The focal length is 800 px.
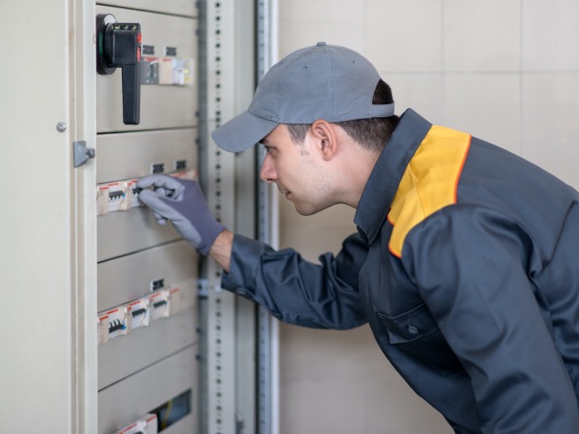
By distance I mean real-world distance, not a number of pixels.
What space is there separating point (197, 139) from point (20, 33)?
0.72 meters

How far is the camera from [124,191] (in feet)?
5.72

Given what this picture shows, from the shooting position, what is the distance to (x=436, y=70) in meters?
2.22

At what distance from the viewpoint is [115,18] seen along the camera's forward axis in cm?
167

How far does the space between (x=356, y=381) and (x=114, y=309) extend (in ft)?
3.10

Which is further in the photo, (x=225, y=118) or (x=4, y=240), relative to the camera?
(x=225, y=118)

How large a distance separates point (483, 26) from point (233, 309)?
1044 millimetres

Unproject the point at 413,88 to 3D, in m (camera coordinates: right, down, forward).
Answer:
(0.35, -0.36, 2.24)

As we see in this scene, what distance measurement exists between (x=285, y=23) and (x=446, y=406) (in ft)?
4.10

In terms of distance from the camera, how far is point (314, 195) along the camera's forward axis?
1550 millimetres

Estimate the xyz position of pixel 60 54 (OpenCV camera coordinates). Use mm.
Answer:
(-417, -296, 1450)

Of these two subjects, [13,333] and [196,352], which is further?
[196,352]

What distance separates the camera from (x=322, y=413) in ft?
8.05

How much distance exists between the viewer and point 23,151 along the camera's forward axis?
1.51m

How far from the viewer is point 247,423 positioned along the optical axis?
7.33 feet

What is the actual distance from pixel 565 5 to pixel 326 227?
904 millimetres

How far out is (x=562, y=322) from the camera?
130 centimetres

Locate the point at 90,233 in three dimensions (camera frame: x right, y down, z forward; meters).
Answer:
(-0.37, 0.03, 1.50)

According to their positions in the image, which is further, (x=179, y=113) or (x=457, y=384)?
(x=179, y=113)

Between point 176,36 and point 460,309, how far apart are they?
1128 mm

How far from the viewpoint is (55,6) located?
1442 mm

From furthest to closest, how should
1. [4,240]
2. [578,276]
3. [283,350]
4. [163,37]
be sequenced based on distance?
[283,350] → [163,37] → [4,240] → [578,276]

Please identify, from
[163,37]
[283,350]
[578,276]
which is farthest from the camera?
[283,350]
